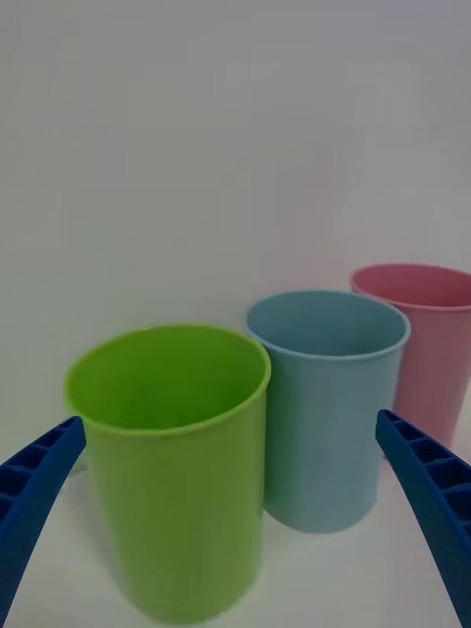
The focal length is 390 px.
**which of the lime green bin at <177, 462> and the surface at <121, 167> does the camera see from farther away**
surface at <121, 167>

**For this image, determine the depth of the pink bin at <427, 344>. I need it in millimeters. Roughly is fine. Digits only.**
423

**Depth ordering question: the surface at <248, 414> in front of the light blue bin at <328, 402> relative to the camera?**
Yes.

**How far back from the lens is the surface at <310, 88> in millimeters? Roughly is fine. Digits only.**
493

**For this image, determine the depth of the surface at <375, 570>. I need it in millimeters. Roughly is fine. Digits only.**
371

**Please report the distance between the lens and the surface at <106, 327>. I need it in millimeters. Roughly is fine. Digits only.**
460

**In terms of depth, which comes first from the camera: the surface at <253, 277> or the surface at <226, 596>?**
surface at <226, 596>

